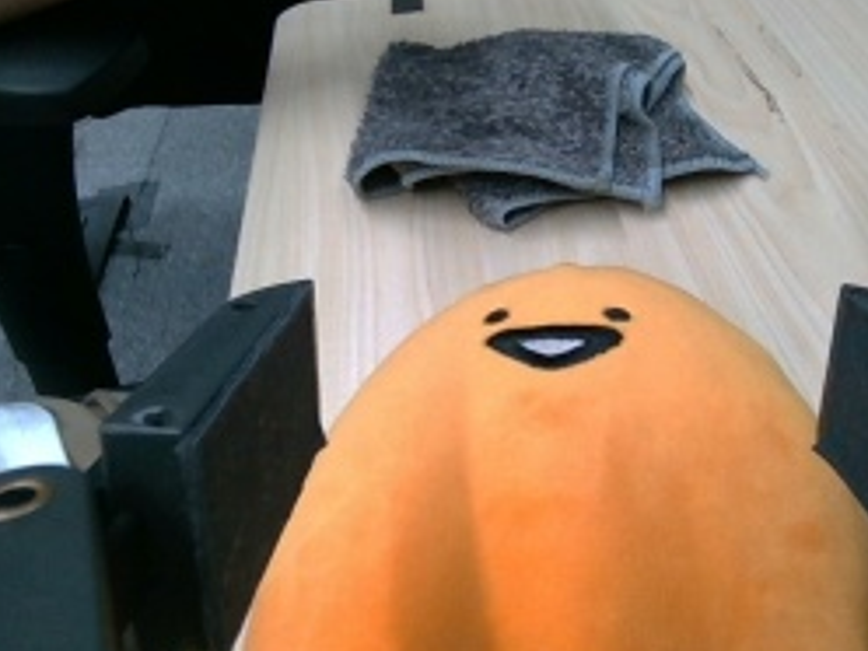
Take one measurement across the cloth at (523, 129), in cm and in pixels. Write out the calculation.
Actual size ~ 15.9 cm
Opposite edges: (355, 145), (697, 113)
Size in the image = sqrt((697 - 355)**2 + (145 - 113)**2) = 343 px
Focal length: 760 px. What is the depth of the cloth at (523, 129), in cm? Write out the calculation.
Depth = focal length * actual size / size in the image = 760 * 15.9 / 343 = 35.2 cm
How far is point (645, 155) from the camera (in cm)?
32.8
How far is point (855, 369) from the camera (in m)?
0.091
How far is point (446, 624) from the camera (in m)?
0.124
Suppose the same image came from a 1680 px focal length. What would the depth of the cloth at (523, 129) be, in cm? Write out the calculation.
Depth = focal length * actual size / size in the image = 1680 * 15.9 / 343 = 77.9 cm
